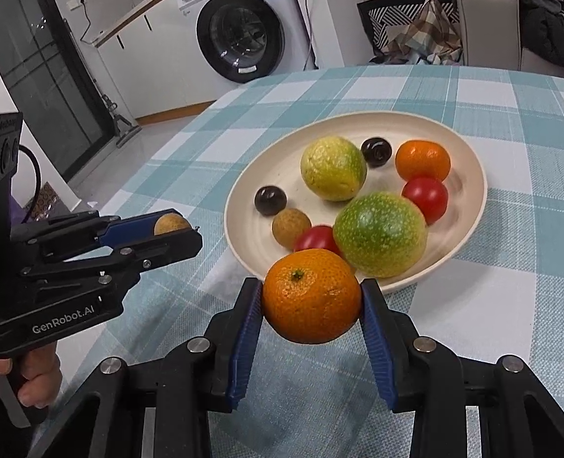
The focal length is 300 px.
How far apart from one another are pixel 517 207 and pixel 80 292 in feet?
0.87

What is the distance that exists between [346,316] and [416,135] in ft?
0.67

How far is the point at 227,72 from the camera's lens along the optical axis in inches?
55.29

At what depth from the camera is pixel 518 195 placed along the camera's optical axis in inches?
7.01

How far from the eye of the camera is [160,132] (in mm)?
2010

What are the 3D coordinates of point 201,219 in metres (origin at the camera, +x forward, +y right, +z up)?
(0.293, -0.080, 0.009)

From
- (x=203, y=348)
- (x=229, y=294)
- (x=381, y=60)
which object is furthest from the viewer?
(x=381, y=60)

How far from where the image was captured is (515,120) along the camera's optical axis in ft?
0.76

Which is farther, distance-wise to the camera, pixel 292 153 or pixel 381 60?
pixel 381 60

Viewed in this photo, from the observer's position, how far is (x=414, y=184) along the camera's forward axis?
18.4 cm

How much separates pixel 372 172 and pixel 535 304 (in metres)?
0.17

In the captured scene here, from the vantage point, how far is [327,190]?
0.22 metres

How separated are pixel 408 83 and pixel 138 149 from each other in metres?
2.05

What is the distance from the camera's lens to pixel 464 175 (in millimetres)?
195

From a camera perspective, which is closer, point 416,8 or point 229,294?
point 229,294

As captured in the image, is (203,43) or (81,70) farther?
(81,70)

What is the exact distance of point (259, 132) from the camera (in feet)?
1.25

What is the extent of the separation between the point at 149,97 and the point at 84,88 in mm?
666

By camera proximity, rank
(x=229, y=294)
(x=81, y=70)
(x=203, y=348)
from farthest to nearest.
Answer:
(x=81, y=70) > (x=229, y=294) > (x=203, y=348)

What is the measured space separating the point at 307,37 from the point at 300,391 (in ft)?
4.56

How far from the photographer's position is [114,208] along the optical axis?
0.39 metres

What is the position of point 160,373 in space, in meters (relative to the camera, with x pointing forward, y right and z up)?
(0.069, -0.033, -0.038)

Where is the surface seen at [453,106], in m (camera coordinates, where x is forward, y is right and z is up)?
(0.282, 0.193, 0.139)
